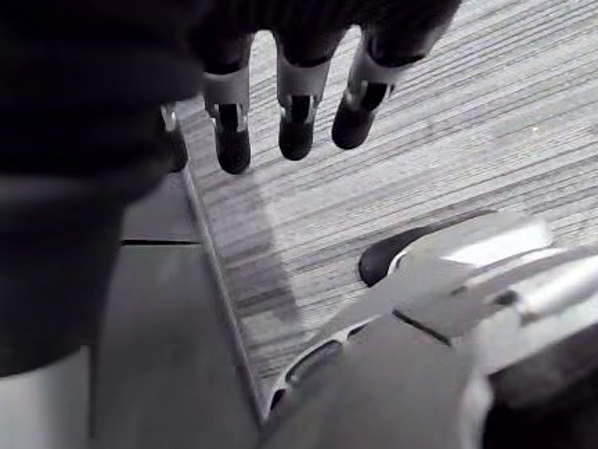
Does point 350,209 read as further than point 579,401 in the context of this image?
Yes

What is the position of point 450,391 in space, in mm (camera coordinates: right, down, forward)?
(37, 41, 105)

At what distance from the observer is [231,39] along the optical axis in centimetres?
9.5

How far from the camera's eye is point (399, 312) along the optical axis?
159mm

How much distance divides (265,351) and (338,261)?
179 millimetres

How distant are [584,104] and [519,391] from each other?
2.065 ft

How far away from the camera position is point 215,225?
65.3cm

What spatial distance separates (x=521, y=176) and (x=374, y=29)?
577 millimetres

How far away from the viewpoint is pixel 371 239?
2.061ft

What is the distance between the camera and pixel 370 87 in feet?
0.506

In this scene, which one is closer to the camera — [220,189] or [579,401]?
[579,401]

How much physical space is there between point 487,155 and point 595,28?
0.681ft

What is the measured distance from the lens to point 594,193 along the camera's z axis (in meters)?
0.600

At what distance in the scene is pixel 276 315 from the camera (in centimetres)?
63.6

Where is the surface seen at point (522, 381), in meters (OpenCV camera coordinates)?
(0.053, 0.038, 0.106)

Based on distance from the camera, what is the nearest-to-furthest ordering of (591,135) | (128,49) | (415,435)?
(128,49) → (415,435) → (591,135)

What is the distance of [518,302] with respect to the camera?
0.424 ft

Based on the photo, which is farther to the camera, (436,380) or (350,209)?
(350,209)

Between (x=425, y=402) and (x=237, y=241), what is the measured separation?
0.559m

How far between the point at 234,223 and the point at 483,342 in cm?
55.5

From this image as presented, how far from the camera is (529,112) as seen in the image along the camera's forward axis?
616 mm

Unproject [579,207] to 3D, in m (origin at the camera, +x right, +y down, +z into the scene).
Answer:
(0.366, -0.021, 0.602)

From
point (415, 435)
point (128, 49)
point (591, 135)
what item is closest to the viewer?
point (128, 49)
